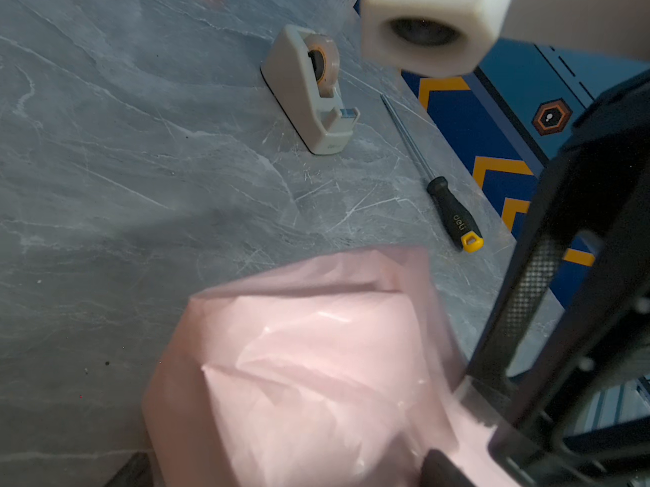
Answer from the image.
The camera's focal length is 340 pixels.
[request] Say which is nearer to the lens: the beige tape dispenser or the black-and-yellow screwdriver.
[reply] It's the beige tape dispenser.
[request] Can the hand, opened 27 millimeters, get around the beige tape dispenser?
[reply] no
